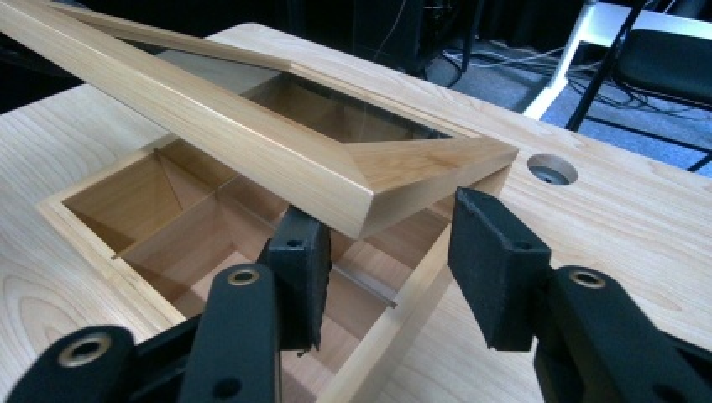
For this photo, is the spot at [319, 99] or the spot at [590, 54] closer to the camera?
The spot at [319, 99], I think.

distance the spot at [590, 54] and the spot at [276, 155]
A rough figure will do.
~2127 millimeters

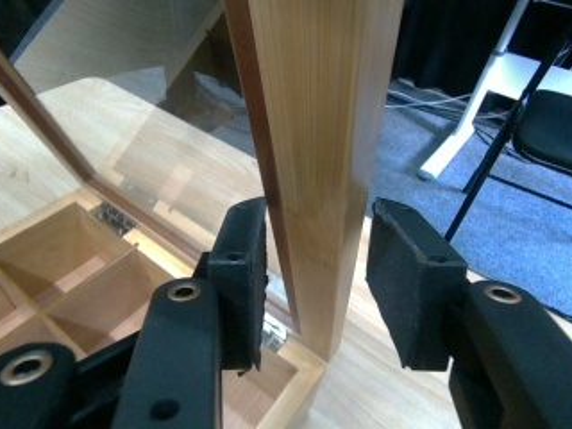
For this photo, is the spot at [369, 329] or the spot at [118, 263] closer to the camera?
The spot at [118, 263], I think.

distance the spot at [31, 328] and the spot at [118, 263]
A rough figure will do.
~61 millimeters

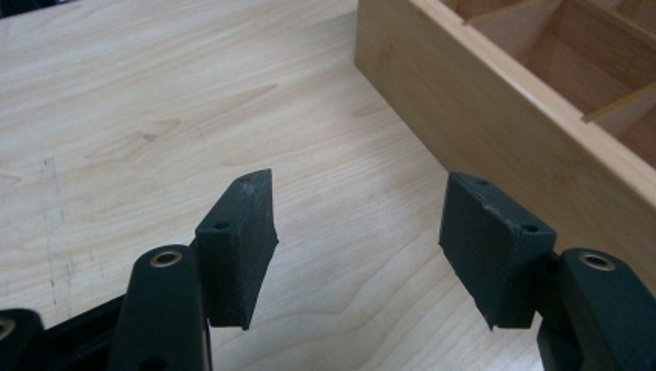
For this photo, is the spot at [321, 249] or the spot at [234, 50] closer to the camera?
The spot at [321, 249], I think.

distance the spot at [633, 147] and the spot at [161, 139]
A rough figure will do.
~274 millimeters

